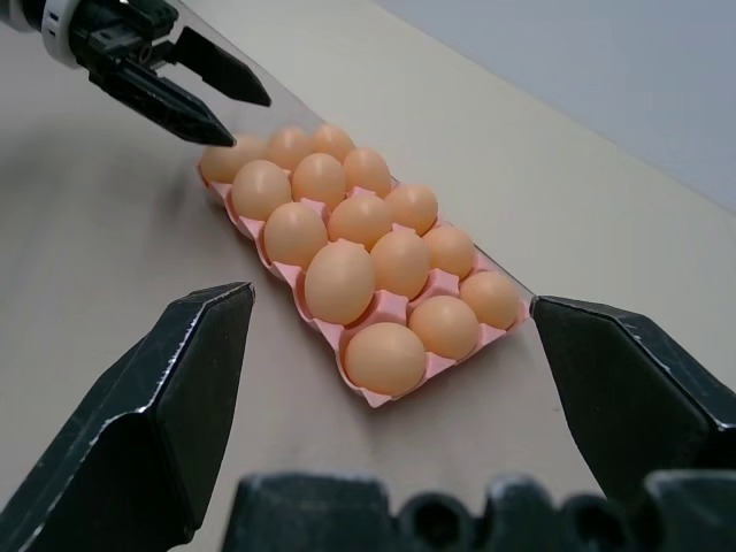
- How far is the point at (446, 345) from where the picture was taken?
- Close to 25.4 cm.
- Pick the nearer of the point at (194, 449) and the point at (280, 191).
- The point at (194, 449) sits closer.
- I want to know how far the point at (390, 220) is from the camera.
- The depth is 31.4 cm.
- How far is the point at (434, 263) from me, looking through this camera?
- Its depth is about 30.4 cm.
- Please give distance of the point at (446, 345) from the point at (106, 24).
- roughly 26.7 cm
- How far away from the viewer does the point at (106, 24) sit?
- About 25.8 cm from the camera.
- What's the range from the camera to the point at (435, 286)?
- About 29.2 cm.
